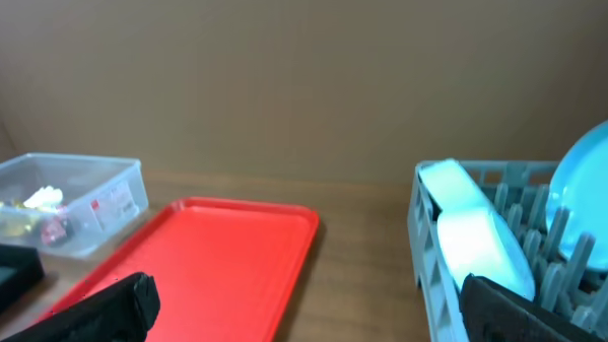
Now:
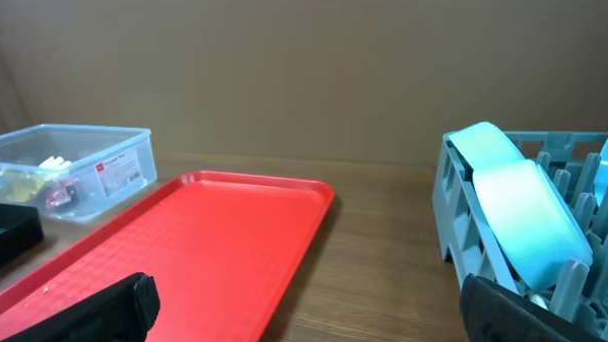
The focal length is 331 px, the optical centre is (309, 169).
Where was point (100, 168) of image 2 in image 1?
[95, 205]
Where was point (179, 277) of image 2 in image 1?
[180, 313]
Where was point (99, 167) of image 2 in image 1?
[94, 205]
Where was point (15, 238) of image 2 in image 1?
[19, 281]
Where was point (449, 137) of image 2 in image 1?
[420, 172]
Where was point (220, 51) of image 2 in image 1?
[205, 80]
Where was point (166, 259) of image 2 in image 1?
[167, 294]
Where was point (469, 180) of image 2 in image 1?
[435, 221]
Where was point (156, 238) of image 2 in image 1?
[155, 273]
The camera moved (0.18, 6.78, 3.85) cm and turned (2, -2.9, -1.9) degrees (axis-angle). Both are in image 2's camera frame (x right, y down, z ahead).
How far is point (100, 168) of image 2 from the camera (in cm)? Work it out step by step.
In image 1: (95, 205)
Lens distortion: small
Without the rotation = (95, 205) rotated by (-2, 2.9, 1.9) degrees = (116, 209)
Disparity in y = 209 − 168 = 41 px
Pixels from centre = 209 − 169 = 40 px
Depth = (focal length × move down − pixels from centre × move ahead) / disparity = (331 × 6.78 − 40 × 3.85) / 41 = (2244.18 − 154) / 41 = 2090.18 / 41 = 51.0 cm
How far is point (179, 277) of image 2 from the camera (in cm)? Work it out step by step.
In image 1: (180, 313)
Lens distortion: small
Without the rotation = (180, 313) rotated by (-2, 2.9, 1.9) degrees = (192, 320)
Disparity in y = 320 − 277 = 43 px
Pixels from centre = 320 − 169 = 151 px
Depth = (focal length × move down − pixels from centre × move ahead) / disparity = (331 × 6.78 − 151 × 3.85) / 43 = (2244.18 − 581.35) / 43 = 1662.83 / 43 = 38.7 cm
